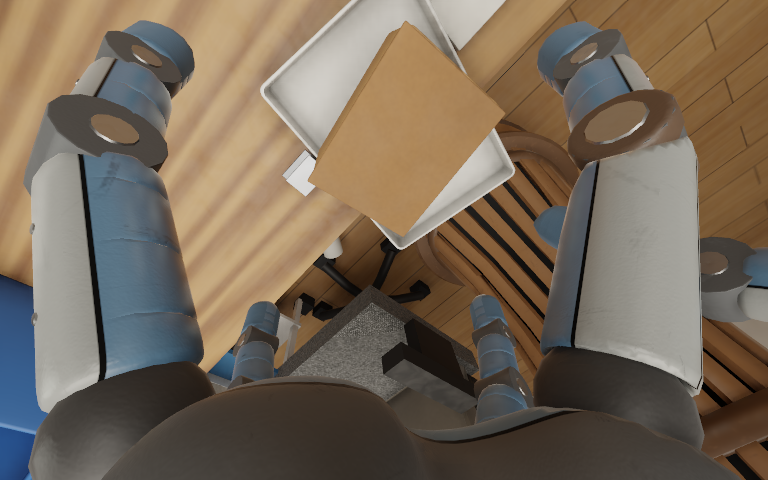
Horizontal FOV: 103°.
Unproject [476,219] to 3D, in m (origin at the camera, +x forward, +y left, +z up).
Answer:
(0.937, -0.282, 0.062)

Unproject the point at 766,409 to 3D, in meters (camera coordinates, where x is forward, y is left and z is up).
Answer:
(0.438, -0.545, -0.241)

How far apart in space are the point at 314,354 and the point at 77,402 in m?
0.988

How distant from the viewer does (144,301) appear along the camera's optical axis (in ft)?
0.174

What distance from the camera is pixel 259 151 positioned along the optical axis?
406 millimetres

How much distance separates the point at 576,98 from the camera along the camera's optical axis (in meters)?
0.090

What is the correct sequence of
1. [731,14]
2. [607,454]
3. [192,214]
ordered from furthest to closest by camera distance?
1. [731,14]
2. [192,214]
3. [607,454]

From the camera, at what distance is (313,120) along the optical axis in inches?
15.37

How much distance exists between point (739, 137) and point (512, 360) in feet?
6.234

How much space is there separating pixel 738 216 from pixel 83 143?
234.5cm

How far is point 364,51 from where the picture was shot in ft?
1.174

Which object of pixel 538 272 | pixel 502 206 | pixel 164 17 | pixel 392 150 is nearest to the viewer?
pixel 392 150

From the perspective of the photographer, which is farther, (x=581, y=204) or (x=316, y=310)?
(x=316, y=310)

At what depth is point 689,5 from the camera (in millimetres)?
1031

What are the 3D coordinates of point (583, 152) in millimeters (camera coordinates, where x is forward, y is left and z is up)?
(75, -49, 21)

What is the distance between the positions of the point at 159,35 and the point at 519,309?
0.841m

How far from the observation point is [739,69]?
45.57 inches

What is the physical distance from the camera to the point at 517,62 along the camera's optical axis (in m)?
1.064

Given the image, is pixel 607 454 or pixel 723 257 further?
pixel 723 257

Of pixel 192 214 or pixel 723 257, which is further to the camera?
pixel 192 214

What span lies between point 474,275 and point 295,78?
737 mm

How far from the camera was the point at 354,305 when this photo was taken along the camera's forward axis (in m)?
0.936

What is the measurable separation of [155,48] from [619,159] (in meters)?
0.136
